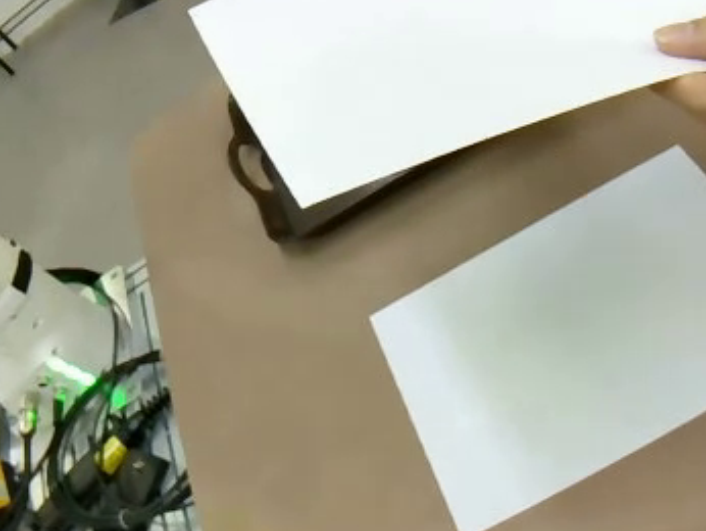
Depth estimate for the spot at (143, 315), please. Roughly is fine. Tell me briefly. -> 94 centimeters.
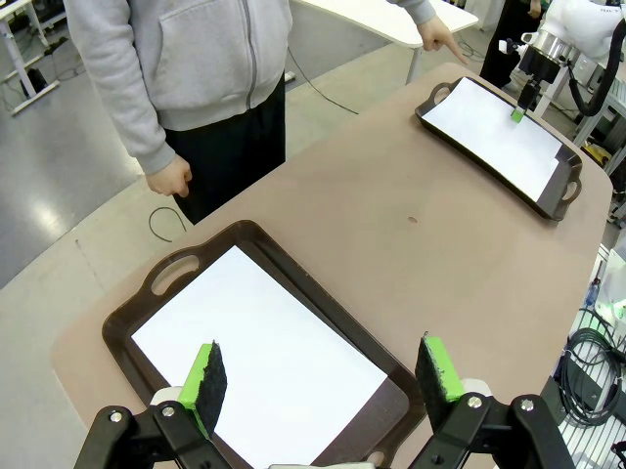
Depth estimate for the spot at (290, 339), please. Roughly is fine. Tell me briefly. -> 47 centimeters.
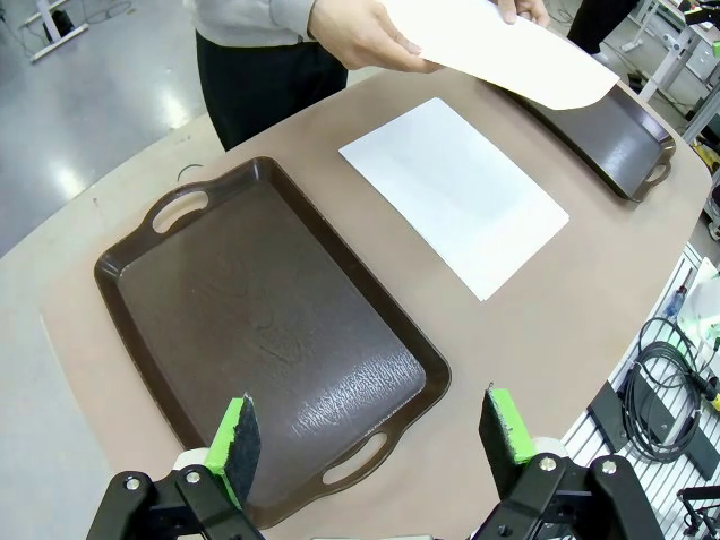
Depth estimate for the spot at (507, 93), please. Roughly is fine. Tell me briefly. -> 66 centimeters.
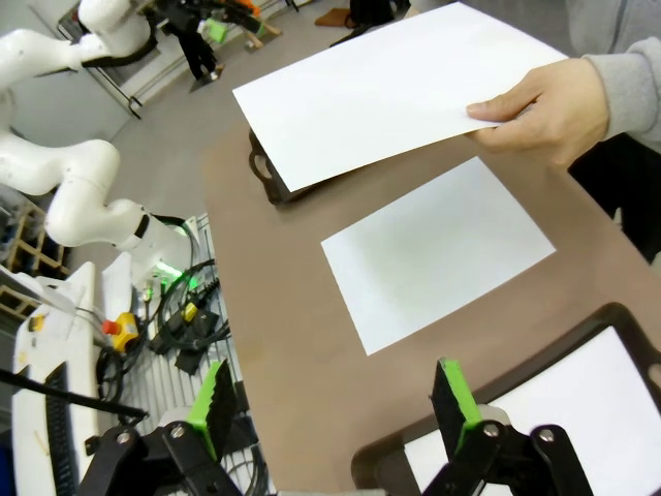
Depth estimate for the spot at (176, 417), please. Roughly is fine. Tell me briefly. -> 10 centimeters.
